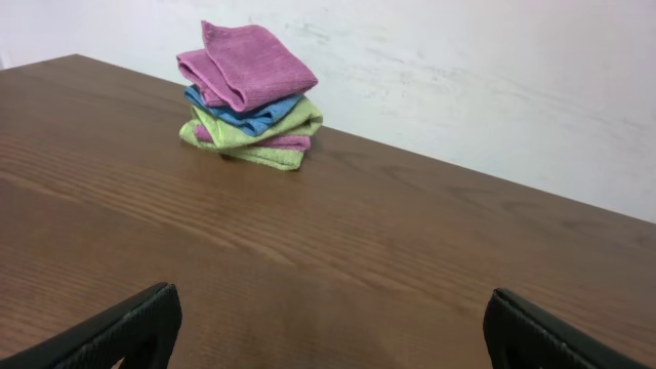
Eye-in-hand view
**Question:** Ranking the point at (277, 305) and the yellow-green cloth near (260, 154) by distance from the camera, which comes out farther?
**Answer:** yellow-green cloth near (260, 154)

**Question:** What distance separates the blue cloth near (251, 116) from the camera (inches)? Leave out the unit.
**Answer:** 16.5

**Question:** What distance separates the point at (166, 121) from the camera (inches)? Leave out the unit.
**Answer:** 19.3

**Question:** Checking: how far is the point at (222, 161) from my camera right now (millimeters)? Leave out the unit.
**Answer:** 441

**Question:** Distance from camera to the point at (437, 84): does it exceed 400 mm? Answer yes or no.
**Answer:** yes

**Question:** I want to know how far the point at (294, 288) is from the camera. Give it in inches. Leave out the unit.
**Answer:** 11.9

